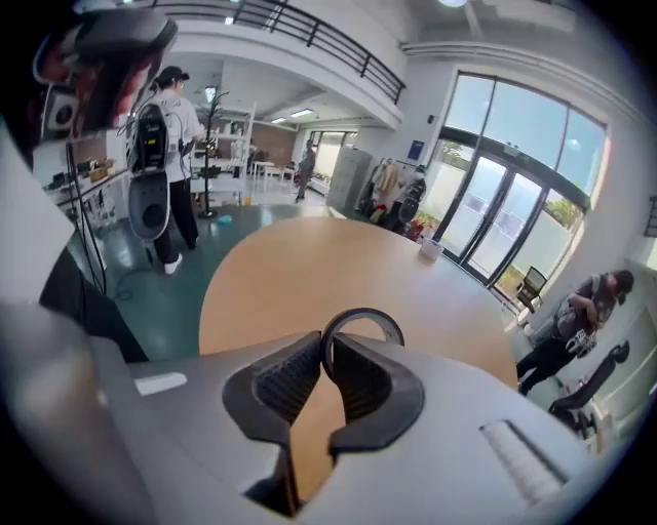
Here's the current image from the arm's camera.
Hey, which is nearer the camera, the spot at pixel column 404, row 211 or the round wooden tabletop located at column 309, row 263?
the round wooden tabletop located at column 309, row 263
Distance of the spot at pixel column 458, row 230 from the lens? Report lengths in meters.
about 2.764 m
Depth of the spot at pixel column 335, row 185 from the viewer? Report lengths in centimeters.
about 428.2 cm
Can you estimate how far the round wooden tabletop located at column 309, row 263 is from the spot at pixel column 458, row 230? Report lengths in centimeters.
about 373.2 cm
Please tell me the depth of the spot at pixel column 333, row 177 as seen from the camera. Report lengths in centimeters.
about 427.3 cm
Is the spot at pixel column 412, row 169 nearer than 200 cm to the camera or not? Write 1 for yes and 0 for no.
0
